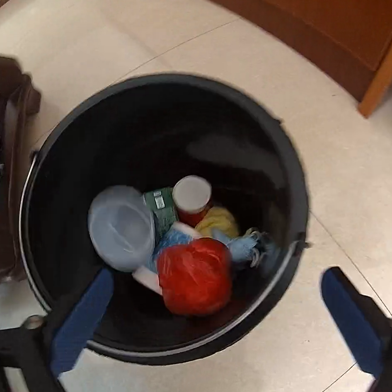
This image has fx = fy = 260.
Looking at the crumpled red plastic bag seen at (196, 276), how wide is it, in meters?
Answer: Just about 0.069 meters.
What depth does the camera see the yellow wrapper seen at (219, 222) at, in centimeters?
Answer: Maybe 33.9 centimeters.
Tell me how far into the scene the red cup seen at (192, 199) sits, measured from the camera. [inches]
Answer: Estimated at 13.4 inches.
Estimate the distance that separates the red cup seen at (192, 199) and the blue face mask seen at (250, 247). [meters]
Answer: Looks like 0.114 meters.
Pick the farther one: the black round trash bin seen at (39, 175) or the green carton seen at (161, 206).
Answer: My answer is the green carton.
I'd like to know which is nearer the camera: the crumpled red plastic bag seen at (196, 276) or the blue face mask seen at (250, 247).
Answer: The crumpled red plastic bag is nearer the lens.
